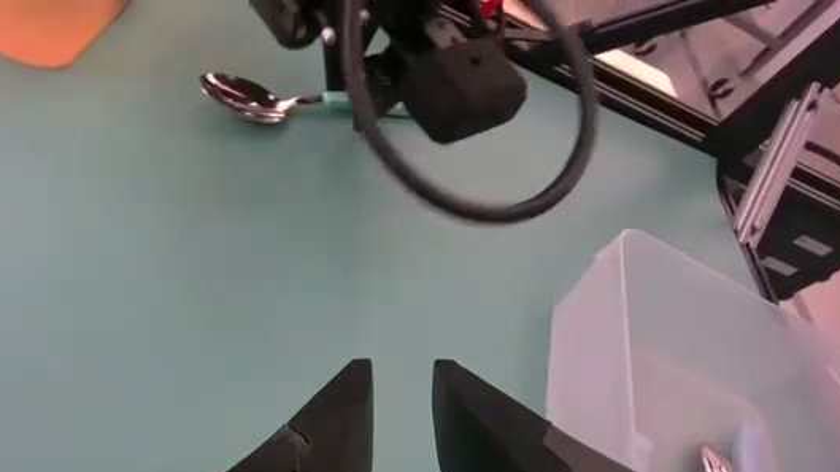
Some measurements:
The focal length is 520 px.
**Give me the side offset to the spoon at pixel column 237, row 94, measured from the fingertips.
1) right 8 cm
2) left 8 cm**
2)

**How far forward, along the gripper's axis, is the spoon at pixel column 237, row 94 from the tips of the jaws?
1) 34 cm
2) 23 cm**
2)

